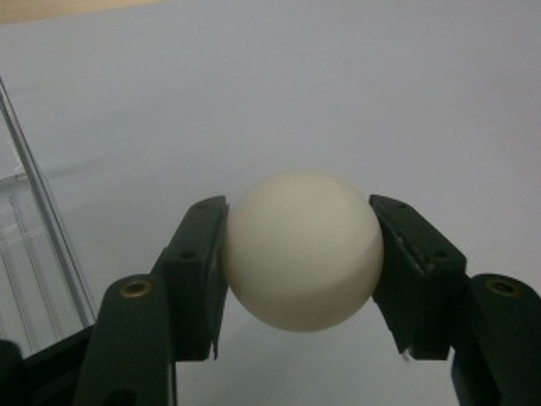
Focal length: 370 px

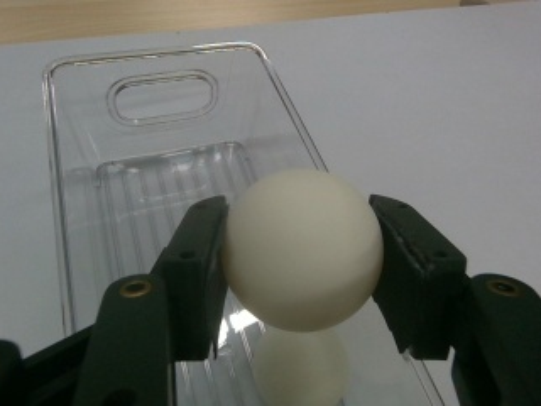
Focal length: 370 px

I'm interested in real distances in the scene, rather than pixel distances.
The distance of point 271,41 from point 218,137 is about 11 cm.
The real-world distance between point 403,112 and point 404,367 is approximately 18 cm.
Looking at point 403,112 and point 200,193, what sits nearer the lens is point 200,193.
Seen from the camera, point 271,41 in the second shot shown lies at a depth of 30 cm.
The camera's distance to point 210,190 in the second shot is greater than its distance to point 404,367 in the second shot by 3 cm.
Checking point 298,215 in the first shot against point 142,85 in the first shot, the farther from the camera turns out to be point 142,85 in the first shot.
